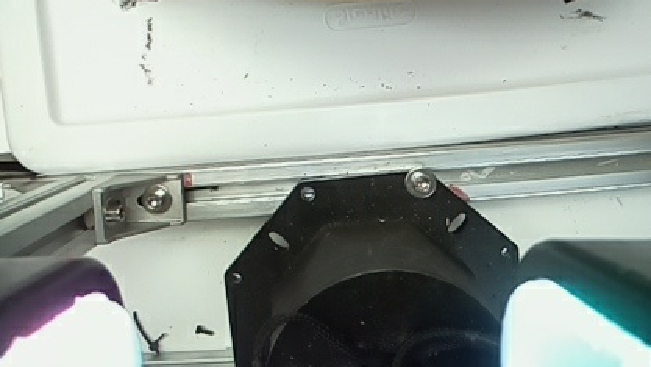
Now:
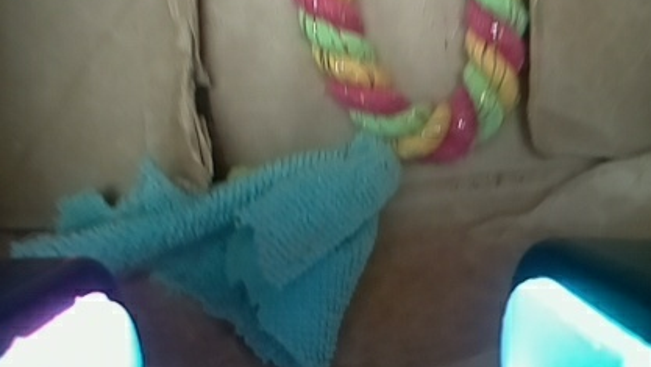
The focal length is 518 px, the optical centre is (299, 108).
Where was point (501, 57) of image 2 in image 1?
out of view
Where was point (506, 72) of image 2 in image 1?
out of view
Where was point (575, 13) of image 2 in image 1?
out of view
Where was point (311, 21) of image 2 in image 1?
out of view
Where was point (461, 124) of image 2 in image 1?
out of view
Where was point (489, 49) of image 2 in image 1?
out of view
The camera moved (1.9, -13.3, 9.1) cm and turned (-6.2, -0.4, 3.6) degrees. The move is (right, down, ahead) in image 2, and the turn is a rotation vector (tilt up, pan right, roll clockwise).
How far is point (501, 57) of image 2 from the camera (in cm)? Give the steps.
Match in image 1: out of view, so can't triangulate
Depth ≈ 14.6 cm
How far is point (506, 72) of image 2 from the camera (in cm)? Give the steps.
Match in image 1: out of view, so can't triangulate
Depth ≈ 14.5 cm
